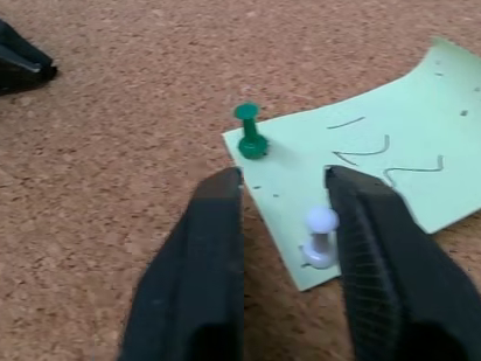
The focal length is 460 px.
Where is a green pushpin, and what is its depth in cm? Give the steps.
Location: (249, 130)
Opposite edges: (249, 103), (254, 159)
Size in pixels = sqrt((254 - 249)**2 + (159 - 103)**2) = 56 px
Actual size ~ 1.5 cm
Distance from the camera = focal length * actual size / size in pixels = 460 * 1.5 / 56 = 12.3 cm
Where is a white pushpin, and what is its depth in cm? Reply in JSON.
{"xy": [318, 235], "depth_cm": 9.3}
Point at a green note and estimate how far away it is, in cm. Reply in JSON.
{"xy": [401, 159], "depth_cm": 11.9}
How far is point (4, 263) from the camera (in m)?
0.102
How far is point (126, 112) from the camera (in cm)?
13.7
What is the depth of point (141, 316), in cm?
6.3
